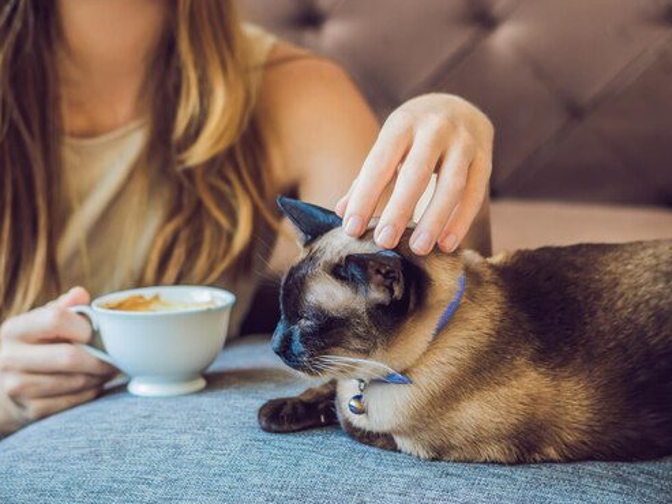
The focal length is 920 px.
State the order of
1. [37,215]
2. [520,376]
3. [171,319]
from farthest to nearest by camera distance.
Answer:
[37,215], [171,319], [520,376]

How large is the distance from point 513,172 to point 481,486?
34.4 inches

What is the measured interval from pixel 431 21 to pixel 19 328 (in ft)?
2.81

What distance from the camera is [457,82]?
1503 mm

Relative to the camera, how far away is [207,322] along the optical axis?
901 mm

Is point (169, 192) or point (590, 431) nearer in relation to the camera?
point (590, 431)

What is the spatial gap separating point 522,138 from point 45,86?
2.42ft

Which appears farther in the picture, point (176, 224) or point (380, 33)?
point (380, 33)

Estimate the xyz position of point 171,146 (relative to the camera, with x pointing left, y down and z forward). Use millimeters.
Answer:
(221, -142, 1233)

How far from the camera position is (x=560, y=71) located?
1.46 m

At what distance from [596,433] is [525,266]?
15 cm

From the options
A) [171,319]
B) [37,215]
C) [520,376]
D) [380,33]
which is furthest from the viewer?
[380,33]

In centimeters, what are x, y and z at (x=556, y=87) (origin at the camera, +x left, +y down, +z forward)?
(-35, -26, 147)

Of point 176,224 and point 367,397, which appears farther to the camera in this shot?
point 176,224

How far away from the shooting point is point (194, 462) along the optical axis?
77 cm

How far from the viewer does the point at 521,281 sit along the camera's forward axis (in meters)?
0.77

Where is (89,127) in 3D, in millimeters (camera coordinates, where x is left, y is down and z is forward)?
(340, -172, 1266)

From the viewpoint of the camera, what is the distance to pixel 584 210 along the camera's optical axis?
144cm

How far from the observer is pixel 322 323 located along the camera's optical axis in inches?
28.5

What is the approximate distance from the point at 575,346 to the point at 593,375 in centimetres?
3

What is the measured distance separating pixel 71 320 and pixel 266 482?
0.31m

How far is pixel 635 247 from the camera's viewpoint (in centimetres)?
82

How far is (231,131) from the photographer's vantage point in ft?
3.86
